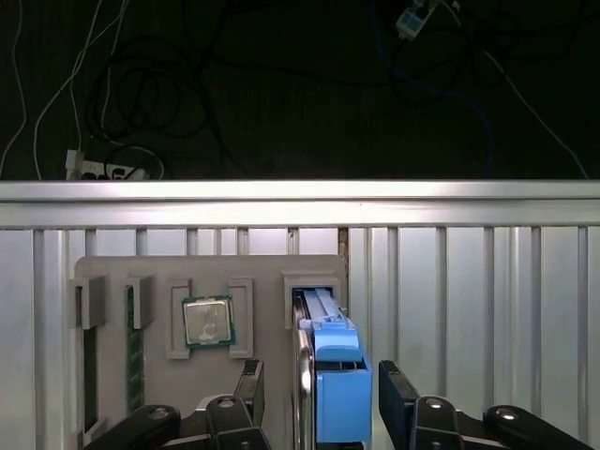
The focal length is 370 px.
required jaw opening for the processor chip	0.04 m
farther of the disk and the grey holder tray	The grey holder tray
